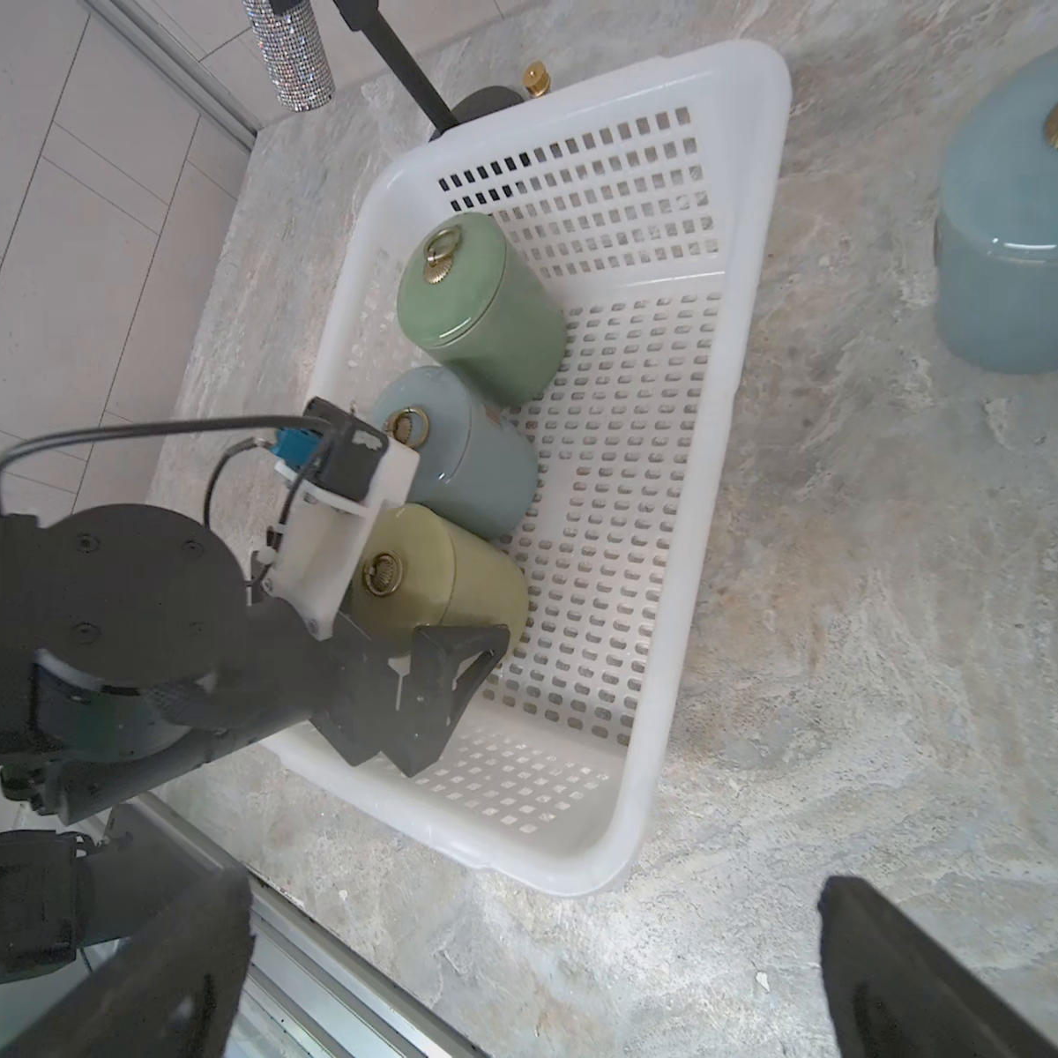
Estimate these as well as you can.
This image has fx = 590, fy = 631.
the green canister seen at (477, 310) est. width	8 cm
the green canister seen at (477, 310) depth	34 cm
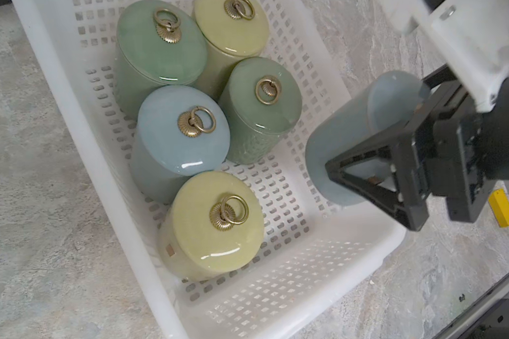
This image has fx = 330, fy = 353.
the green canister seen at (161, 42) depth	29 cm
